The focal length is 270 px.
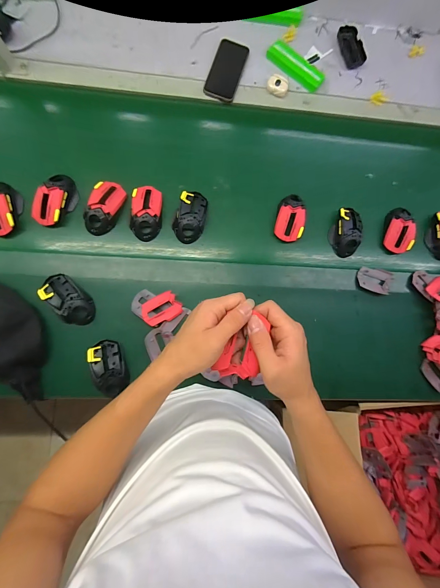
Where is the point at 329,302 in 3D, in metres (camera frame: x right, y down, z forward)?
(0.251, 0.019, 0.631)

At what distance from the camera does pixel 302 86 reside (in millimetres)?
682

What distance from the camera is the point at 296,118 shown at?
2.282 ft

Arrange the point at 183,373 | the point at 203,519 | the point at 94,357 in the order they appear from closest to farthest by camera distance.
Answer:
1. the point at 203,519
2. the point at 183,373
3. the point at 94,357

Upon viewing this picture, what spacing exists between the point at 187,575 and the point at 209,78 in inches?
33.57

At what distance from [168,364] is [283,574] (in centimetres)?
18.7

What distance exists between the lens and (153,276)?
595 mm

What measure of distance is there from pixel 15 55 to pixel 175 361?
0.764 m

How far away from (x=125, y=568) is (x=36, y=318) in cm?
48.9

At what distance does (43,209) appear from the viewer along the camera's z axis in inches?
22.34

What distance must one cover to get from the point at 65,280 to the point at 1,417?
3.221 feet

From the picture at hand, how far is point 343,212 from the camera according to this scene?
2.097 feet

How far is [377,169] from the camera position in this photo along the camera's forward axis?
68.3cm

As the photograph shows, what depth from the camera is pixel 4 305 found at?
1.744 feet

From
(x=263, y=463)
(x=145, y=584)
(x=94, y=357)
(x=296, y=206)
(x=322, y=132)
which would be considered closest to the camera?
(x=145, y=584)

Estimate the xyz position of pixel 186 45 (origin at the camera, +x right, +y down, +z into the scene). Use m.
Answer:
(-0.082, -0.601, 0.665)

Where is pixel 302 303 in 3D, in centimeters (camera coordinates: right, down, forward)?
(18.9, 2.1, 62.8)

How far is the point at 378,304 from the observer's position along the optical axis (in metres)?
0.640

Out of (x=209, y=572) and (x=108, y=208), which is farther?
(x=108, y=208)

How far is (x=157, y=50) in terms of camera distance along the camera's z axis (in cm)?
65.7

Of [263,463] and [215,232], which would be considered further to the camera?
[215,232]

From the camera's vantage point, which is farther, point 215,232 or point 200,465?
point 215,232

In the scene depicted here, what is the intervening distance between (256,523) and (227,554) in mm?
37
